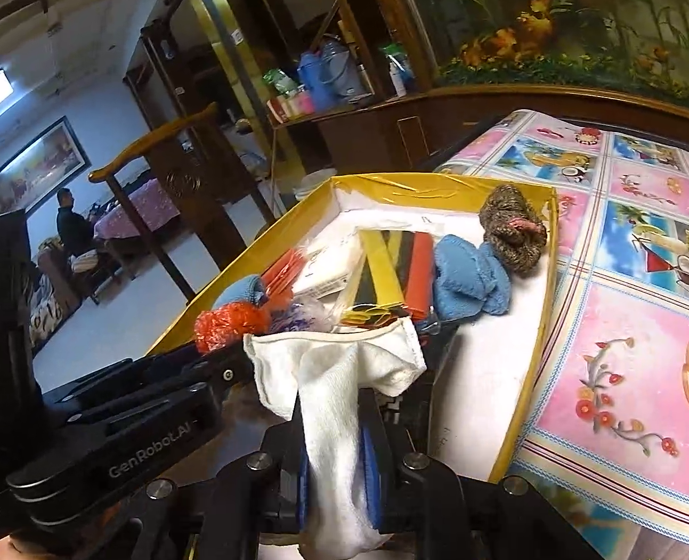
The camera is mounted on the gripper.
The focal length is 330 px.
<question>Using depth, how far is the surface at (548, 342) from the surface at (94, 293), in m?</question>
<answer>It's about 4.20 meters.</answer>
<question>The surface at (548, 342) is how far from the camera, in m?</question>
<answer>The surface at (548, 342) sits about 0.17 meters away.</answer>
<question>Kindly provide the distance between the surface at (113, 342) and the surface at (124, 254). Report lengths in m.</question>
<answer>Close to 1.36 meters.</answer>
